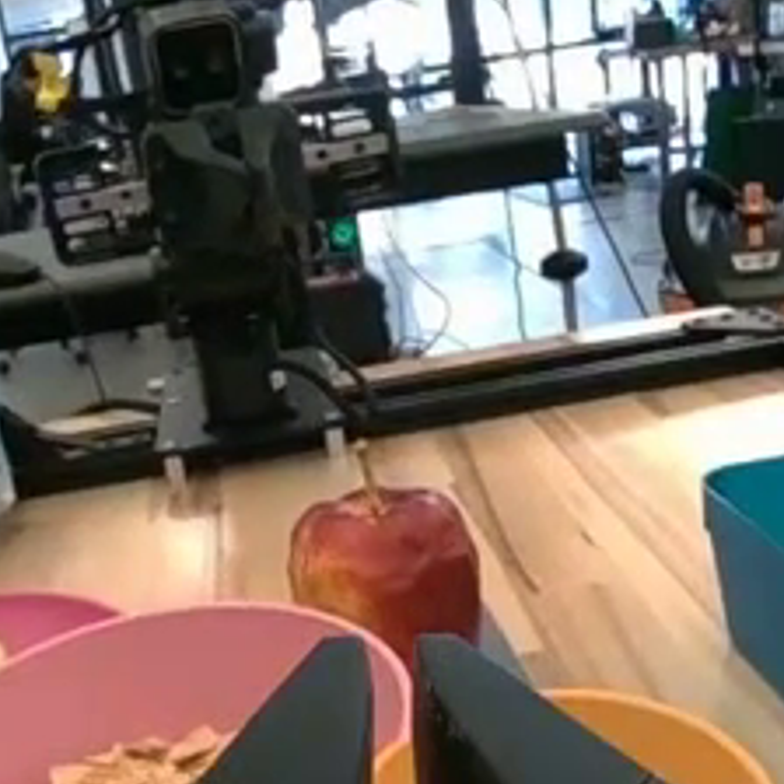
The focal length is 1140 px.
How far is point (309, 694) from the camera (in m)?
0.090
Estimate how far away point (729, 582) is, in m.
0.435
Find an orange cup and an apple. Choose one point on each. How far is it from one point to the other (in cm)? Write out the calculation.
Orange cup: pixel (677, 743), depth ≈ 22.9 cm
Apple: pixel (383, 558), depth ≈ 39.7 cm
Gap in the image plane ≈ 5.3 cm
Depth gap = 39.7 - 22.9 = 16.8 cm
Total distance = √(gap in the image plane² + depth gap²) = √(5.3² + 16.8²) = 17.6 cm
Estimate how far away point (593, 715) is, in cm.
24.5
